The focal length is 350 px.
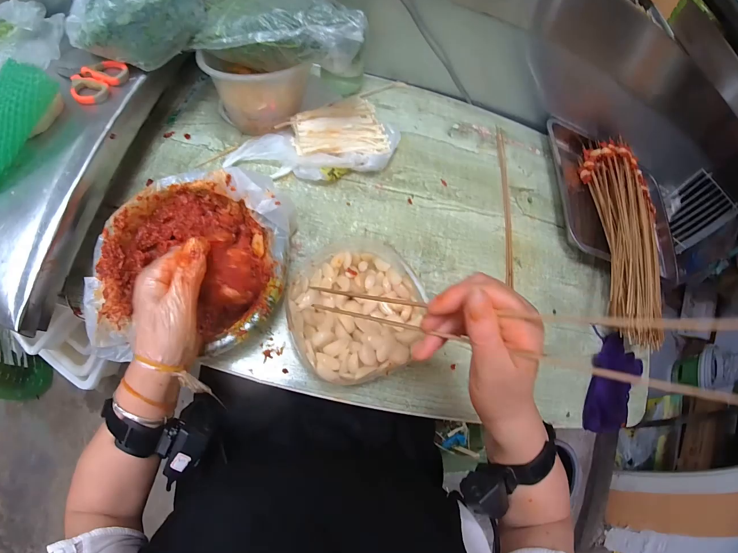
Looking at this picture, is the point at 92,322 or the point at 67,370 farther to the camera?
the point at 67,370

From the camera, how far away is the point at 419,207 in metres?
0.49

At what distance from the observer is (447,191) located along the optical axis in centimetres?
51.8

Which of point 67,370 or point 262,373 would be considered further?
point 67,370

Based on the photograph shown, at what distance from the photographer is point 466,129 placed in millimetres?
576

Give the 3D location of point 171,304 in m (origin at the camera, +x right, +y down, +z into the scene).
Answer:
(-0.157, 0.025, 0.250)

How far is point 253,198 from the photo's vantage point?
13.71 inches

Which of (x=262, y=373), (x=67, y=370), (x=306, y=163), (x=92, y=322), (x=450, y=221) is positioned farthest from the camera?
(x=67, y=370)

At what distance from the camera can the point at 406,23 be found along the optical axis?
53.5 cm

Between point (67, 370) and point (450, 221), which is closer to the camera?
point (450, 221)

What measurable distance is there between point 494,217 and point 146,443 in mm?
537

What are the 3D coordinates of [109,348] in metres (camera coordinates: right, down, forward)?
(-0.277, 0.086, 0.301)

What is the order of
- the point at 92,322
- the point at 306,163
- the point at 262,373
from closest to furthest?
the point at 92,322, the point at 262,373, the point at 306,163

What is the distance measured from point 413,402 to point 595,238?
50.3 cm

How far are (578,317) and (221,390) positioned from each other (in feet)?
2.19

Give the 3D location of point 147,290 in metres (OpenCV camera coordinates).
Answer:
(-0.180, 0.015, 0.248)

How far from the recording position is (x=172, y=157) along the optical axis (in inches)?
17.42

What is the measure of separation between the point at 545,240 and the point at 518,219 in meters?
0.06

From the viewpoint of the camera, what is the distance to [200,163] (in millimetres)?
449

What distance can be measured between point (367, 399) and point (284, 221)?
225mm

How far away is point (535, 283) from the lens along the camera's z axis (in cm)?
50.3

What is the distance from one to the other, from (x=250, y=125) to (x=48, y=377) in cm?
94.9

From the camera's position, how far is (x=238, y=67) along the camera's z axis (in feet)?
1.40
